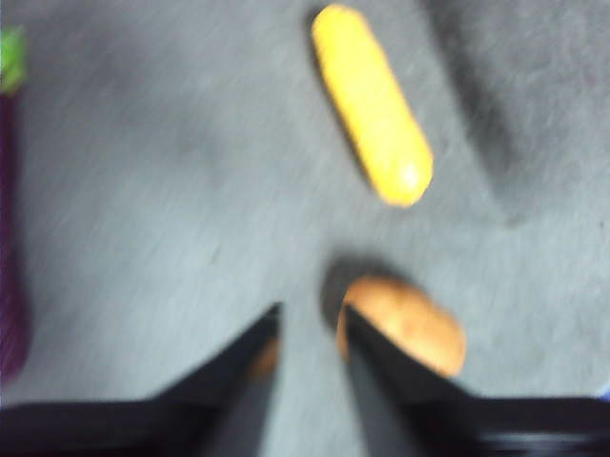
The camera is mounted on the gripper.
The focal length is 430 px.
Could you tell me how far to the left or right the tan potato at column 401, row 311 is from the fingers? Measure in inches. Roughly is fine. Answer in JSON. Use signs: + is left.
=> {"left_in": -2}
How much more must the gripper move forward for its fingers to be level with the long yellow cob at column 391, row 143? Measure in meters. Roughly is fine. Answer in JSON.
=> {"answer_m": 0.16}
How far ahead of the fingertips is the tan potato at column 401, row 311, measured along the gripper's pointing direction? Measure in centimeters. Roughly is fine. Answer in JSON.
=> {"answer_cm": 11}
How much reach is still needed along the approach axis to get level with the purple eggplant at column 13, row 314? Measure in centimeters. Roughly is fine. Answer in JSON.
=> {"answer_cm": 7}
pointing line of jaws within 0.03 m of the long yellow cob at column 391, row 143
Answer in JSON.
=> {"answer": false}
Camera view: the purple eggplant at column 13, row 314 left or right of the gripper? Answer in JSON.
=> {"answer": "left"}
